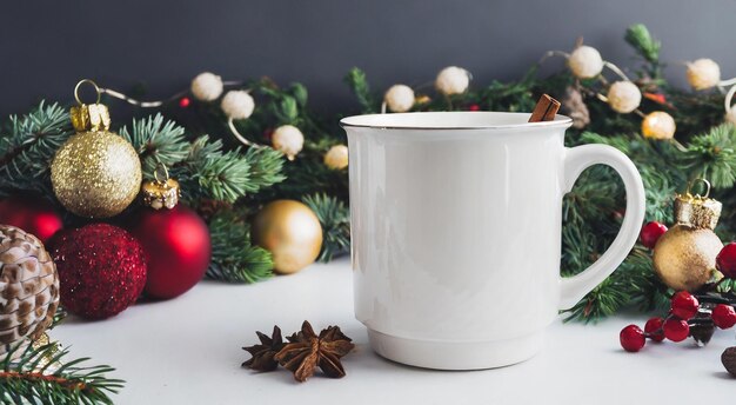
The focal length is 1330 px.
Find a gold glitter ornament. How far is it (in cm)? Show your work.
Pixel: (95, 165)
Opposite edges: (85, 80), (101, 217)
Span in pixels = sqrt((101 - 85)**2 + (217 - 80)**2) = 138 px
Actual span ~ 6.1 cm
Distance = focal length * actual span / span in pixels = 1330 * 6.1 / 138 = 58.8 cm
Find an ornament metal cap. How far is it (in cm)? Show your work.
Pixel: (89, 111)
Opposite edges: (81, 80), (94, 130)
Span in pixels = sqrt((94 - 81)**2 + (130 - 80)**2) = 52 px
Actual span ~ 2.3 cm
Distance = focal length * actual span / span in pixels = 1330 * 2.3 / 52 = 58.8 cm
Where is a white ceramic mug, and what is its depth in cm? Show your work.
Pixel: (468, 232)
Opposite edges: (367, 326), (569, 124)
Span in pixels = sqrt((569 - 367)**2 + (326 - 124)**2) = 286 px
Actual span ~ 10.6 cm
Distance = focal length * actual span / span in pixels = 1330 * 10.6 / 286 = 49.3 cm
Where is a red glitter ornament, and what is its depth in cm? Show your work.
Pixel: (99, 270)
Opposite edges: (81, 227), (116, 313)
Span in pixels = sqrt((116 - 81)**2 + (313 - 227)**2) = 93 px
Actual span ~ 4.0 cm
Distance = focal length * actual span / span in pixels = 1330 * 4.0 / 93 = 57.2 cm
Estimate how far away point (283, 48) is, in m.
0.722
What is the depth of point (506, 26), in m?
0.720
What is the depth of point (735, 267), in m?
0.530
